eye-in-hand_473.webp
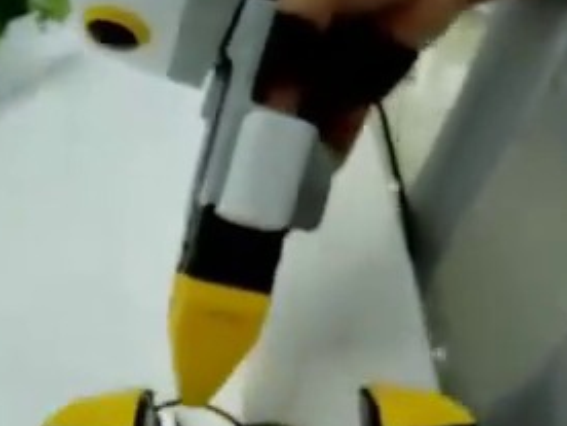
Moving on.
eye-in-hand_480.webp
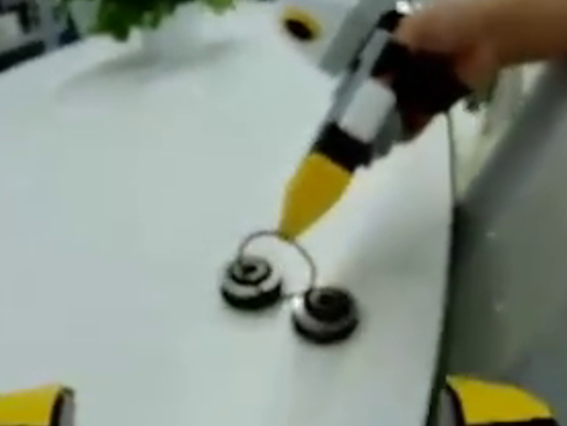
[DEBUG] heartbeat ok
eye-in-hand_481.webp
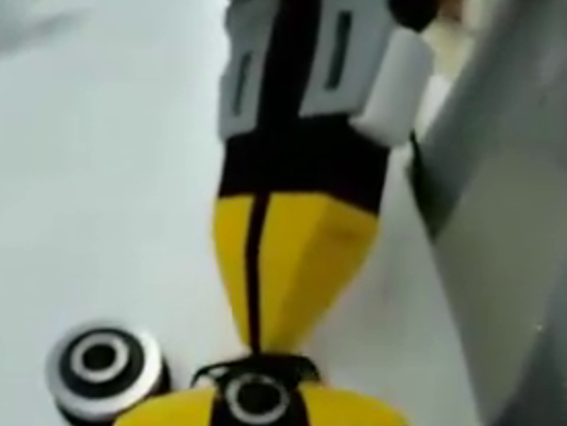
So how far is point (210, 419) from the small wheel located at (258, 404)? Looks like 3.5 cm.
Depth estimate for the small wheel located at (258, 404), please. It's 12.6 cm away.
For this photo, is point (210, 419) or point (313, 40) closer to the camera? Pretty sure it's point (210, 419).
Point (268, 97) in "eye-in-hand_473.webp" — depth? It's about 12.3 cm away.
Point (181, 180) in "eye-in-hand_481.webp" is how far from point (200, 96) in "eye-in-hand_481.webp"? Somewhere around 13.8 cm.
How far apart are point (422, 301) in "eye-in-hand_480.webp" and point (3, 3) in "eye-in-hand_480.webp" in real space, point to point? That's roughly 315.5 cm.
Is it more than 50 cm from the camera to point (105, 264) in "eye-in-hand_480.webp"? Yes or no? No.
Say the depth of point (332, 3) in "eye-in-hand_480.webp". That's 24.0 cm.
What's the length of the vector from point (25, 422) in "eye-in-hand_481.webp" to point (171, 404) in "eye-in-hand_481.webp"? Estimated: 7.8 cm.
